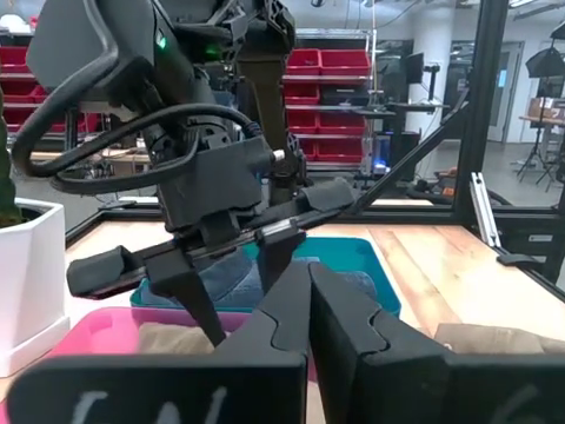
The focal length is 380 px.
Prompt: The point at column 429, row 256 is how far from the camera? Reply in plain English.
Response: 63.6 cm, roughly.

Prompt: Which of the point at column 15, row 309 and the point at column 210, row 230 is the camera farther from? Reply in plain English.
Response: The point at column 15, row 309, by depth.

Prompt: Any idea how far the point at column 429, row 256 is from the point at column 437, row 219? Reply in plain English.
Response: Straight line: 17.4 cm.

